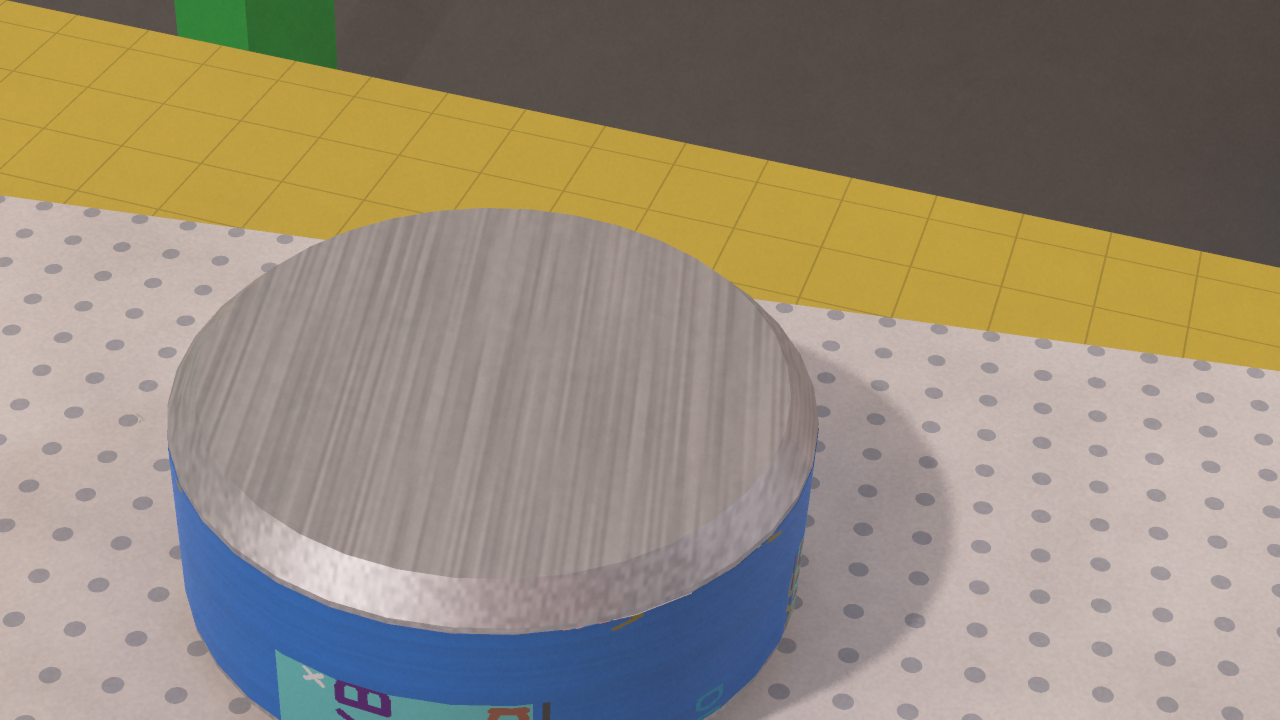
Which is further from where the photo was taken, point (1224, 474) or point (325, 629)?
point (1224, 474)

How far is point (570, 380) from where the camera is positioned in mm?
266

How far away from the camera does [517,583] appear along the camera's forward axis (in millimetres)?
236

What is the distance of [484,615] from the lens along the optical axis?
0.236 meters

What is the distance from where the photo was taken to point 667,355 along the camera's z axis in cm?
27.1

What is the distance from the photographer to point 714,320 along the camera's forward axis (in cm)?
27.8

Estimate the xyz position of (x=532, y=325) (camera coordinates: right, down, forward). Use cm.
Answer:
(-1.4, -0.5, 27.5)

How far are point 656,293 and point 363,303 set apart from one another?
0.040 metres

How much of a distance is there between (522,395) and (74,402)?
8.6 cm

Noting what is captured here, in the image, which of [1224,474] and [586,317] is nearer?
[586,317]

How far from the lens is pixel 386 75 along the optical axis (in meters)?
1.700

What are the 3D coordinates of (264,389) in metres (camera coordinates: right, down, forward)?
(-0.048, 0.004, 0.261)

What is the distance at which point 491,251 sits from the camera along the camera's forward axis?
288 millimetres

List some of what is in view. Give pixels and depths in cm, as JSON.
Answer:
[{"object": "can", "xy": [491, 476], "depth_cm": 25.0}]

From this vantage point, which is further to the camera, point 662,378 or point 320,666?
point 662,378

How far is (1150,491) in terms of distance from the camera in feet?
1.010

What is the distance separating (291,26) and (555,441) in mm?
1222

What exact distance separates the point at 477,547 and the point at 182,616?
0.191 feet
